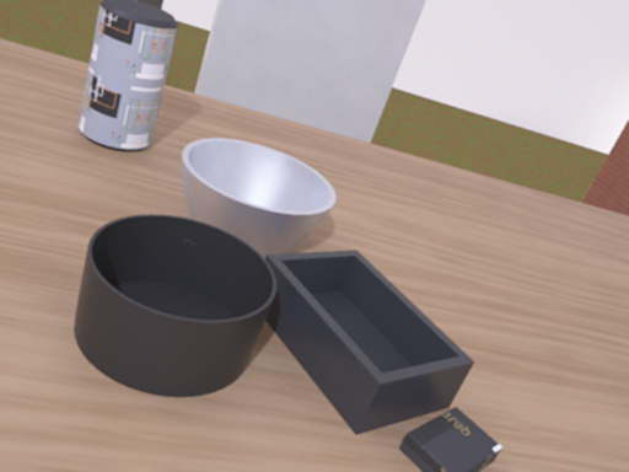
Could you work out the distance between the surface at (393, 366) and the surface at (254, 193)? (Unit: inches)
roughly 9 inches
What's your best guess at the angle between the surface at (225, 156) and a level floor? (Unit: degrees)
roughly 74°
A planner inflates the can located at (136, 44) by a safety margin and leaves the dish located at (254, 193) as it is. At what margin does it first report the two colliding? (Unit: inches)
roughly 3 inches
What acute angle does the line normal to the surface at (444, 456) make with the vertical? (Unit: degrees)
roughly 1°
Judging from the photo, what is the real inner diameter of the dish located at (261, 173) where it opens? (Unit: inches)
roughly 5 inches
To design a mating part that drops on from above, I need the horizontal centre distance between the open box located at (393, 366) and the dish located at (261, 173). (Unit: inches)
roughly 6 inches
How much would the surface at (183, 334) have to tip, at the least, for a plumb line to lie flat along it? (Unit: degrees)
roughly 0°
